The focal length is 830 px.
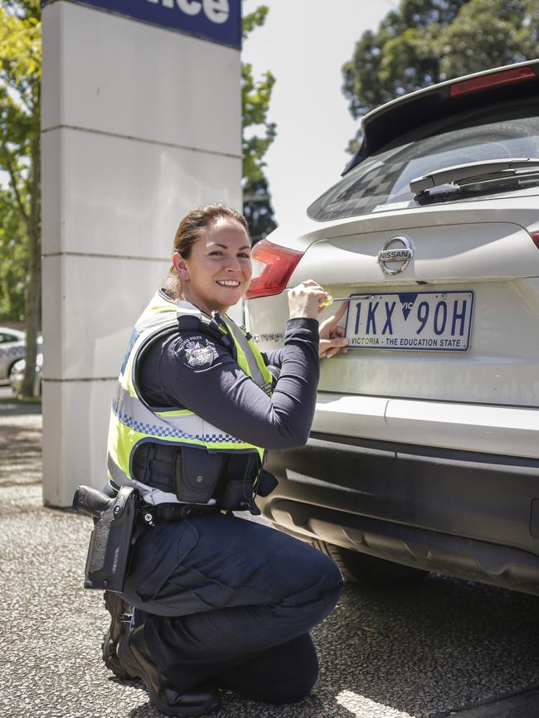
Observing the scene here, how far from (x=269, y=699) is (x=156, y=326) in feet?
3.79

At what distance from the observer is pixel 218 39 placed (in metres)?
5.81

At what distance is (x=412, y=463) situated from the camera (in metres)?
2.33

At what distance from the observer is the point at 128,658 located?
2.49 m

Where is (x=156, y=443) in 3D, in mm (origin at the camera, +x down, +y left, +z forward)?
(243, 324, 2375)

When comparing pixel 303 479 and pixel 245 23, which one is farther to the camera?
pixel 245 23

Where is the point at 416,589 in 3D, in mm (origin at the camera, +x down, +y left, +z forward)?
(991, -632, 3562)

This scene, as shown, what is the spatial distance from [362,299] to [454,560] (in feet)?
2.74

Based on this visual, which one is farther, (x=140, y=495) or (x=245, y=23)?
(x=245, y=23)

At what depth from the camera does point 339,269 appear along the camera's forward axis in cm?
265

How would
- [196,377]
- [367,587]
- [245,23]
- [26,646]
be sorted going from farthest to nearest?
[245,23], [367,587], [26,646], [196,377]

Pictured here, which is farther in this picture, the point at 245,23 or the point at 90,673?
the point at 245,23

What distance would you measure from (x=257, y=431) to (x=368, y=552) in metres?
0.61

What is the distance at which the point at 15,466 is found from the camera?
22.6 ft

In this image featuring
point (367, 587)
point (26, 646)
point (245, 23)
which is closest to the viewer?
point (26, 646)

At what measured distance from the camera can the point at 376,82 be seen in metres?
28.5

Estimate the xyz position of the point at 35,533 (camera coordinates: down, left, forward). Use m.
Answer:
(0.94, 1.26, 4.46)

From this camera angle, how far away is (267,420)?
2305 millimetres

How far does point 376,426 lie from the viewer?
2430mm

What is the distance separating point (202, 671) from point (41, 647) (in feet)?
2.55

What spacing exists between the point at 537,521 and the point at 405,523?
42 centimetres

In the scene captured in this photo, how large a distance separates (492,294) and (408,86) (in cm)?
2699

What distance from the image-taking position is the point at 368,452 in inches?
96.2
